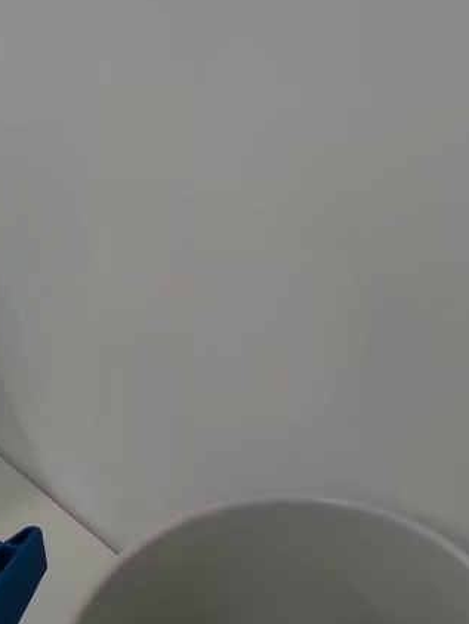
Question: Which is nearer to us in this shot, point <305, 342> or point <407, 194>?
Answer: point <407, 194>

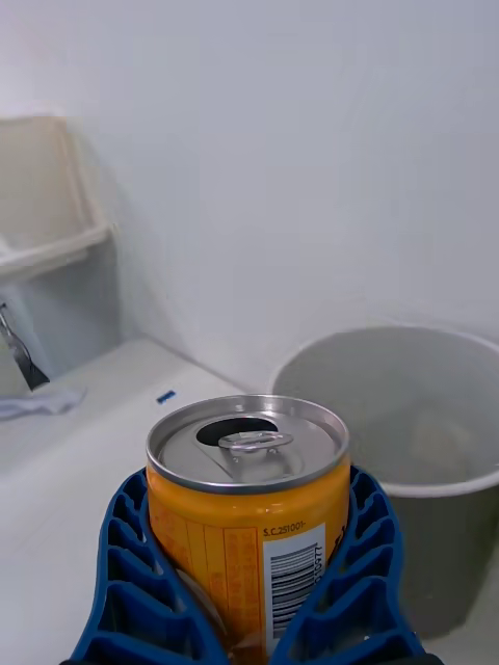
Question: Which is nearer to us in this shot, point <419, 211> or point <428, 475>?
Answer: point <419, 211>

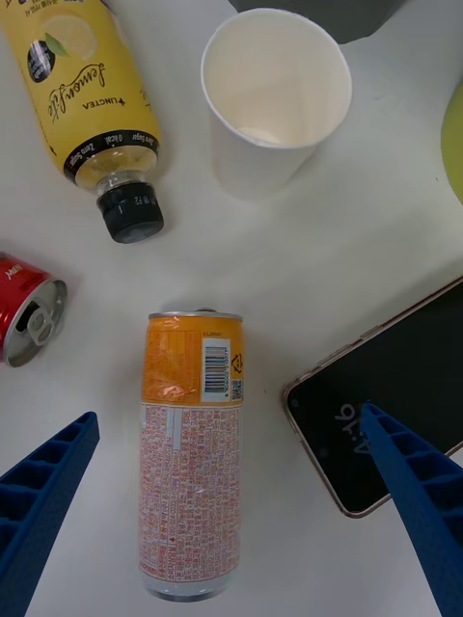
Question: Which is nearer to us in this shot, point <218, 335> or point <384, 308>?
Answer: point <218, 335>

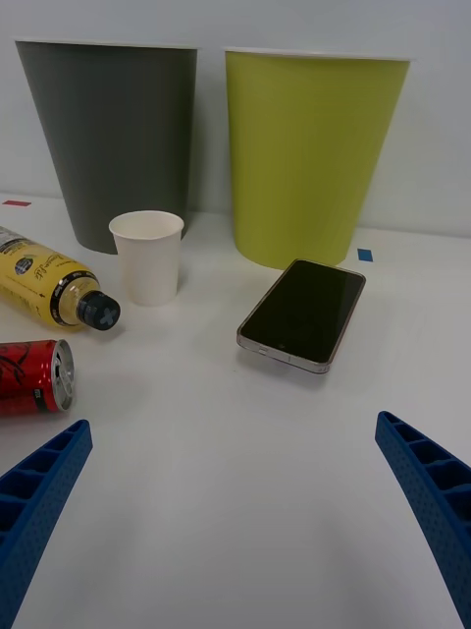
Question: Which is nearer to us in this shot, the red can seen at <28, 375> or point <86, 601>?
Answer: point <86, 601>

